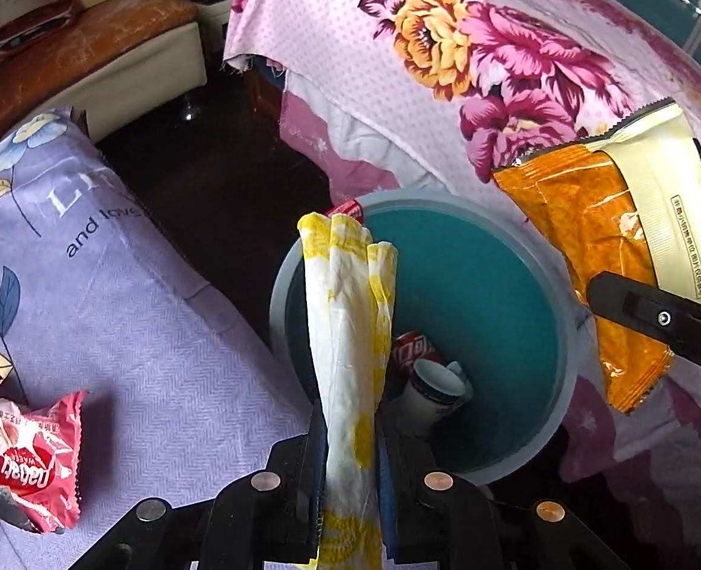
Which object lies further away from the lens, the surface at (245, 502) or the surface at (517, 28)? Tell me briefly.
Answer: The surface at (517, 28), by depth.
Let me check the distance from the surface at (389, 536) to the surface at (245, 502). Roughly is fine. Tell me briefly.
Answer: Around 3 cm, point to point.
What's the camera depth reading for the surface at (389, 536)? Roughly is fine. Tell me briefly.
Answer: 6 cm, roughly.
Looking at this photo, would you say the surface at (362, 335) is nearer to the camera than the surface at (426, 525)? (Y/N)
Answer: N
